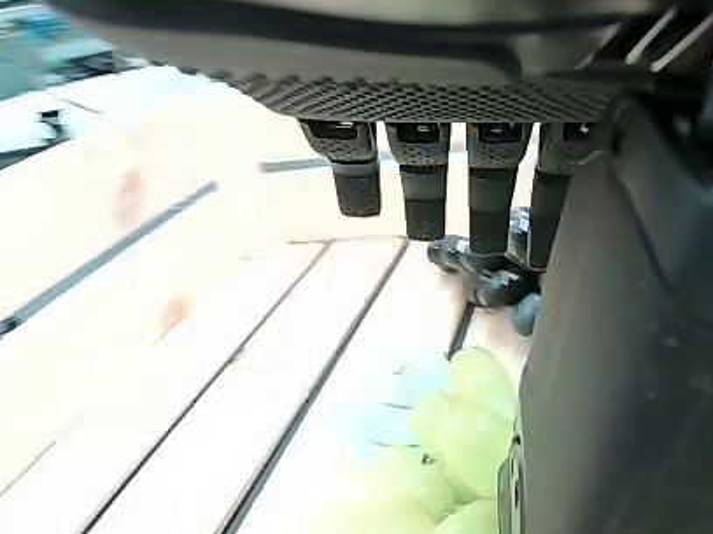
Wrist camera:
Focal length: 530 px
depth at the point at column 649, row 503: 61 millimeters.
the point at column 482, row 84 depth estimate: 64 millimeters.
depth to the point at column 95, row 214: 322 millimeters.
the point at column 617, row 491 z distance from camera: 63 millimeters.
depth separation the point at column 663, row 529 to the point at column 246, row 513: 156 millimeters.
